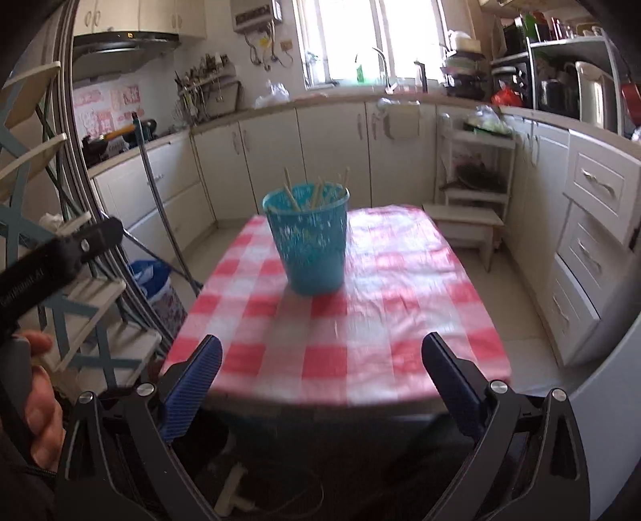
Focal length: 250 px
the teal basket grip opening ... 11.1 centimetres
